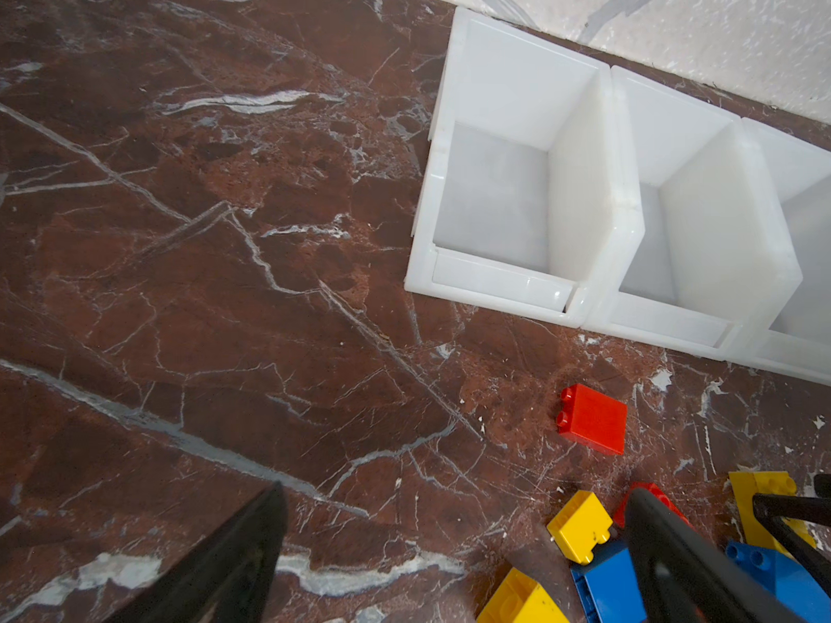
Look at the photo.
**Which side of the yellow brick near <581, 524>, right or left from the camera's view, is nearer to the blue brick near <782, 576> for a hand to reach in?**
Right

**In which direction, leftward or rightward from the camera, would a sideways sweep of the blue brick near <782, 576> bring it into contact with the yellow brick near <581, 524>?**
Leftward

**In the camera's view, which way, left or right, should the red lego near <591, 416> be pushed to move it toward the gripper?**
Left

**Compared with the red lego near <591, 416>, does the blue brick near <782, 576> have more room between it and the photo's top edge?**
Yes

